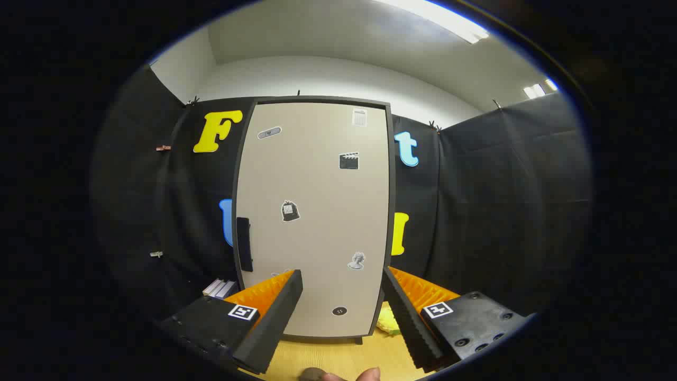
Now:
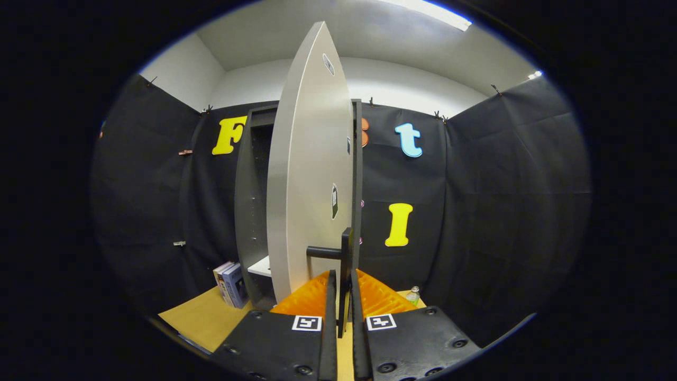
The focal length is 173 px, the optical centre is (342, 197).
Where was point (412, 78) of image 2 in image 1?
[409, 88]
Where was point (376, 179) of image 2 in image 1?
hidden
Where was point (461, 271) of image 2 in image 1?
[454, 276]
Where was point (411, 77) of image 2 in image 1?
[408, 87]
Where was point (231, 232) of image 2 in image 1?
[220, 239]
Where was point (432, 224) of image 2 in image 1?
[424, 232]
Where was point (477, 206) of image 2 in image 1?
[469, 214]
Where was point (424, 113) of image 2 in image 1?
[420, 122]
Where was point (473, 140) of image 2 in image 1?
[466, 151]
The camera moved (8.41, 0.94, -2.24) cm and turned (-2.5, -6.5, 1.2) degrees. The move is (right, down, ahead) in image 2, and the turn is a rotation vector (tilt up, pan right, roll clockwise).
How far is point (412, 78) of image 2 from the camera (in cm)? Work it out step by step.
Match in image 1: (409, 88)
Lens distortion: too large to triangulate
Estimated depth ≈ 100.4 cm
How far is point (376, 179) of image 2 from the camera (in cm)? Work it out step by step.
Match in image 1: hidden, so can't triangulate
Estimated depth ≈ 101.1 cm
